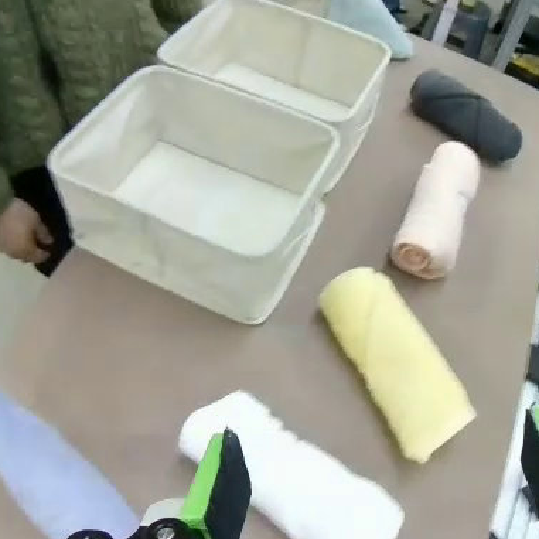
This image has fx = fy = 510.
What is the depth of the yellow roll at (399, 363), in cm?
55.7
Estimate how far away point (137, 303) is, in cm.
58.2
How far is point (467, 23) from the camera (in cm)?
240.7
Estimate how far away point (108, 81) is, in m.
0.637
